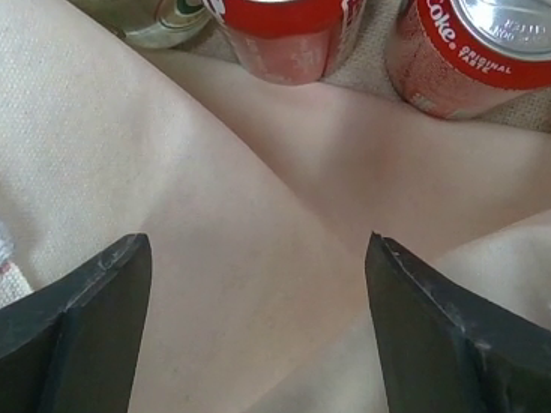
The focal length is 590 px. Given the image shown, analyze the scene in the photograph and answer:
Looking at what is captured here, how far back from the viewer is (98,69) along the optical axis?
0.567 ft

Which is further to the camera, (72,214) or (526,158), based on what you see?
(526,158)

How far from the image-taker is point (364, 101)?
0.27m

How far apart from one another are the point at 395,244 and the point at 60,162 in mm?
96

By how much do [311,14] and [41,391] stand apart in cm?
13.6

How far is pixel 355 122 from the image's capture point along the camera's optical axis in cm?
27.4

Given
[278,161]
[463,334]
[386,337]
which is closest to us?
[463,334]

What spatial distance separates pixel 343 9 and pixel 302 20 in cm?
1.4

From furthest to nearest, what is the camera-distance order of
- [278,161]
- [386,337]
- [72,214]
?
[278,161], [72,214], [386,337]

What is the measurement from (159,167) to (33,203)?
38mm

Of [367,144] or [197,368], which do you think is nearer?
[197,368]

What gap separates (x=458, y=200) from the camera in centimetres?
27.7

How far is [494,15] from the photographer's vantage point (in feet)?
0.56

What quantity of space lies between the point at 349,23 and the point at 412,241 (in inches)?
4.50

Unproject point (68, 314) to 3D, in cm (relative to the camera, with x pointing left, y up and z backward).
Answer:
(3.3, -1.7, -9.4)

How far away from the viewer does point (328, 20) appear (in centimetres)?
18.4

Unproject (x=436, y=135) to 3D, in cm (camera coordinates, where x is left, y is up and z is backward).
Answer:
(-7.6, 3.3, -27.8)

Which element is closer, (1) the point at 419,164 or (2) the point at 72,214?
(2) the point at 72,214

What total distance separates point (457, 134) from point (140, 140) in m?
0.16

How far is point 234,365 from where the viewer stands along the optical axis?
184 mm

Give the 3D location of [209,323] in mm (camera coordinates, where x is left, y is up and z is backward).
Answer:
(20, -36, -183)

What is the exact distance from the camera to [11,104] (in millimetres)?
162

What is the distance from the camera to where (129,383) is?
132 millimetres
